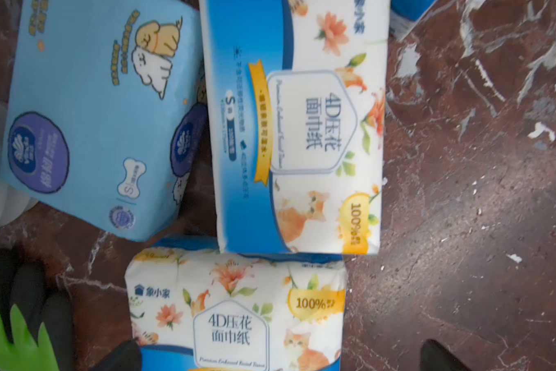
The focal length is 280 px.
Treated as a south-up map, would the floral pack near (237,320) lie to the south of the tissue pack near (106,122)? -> No
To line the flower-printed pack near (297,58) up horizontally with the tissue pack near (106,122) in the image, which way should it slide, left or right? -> Left
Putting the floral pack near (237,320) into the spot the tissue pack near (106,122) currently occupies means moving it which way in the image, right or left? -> Left
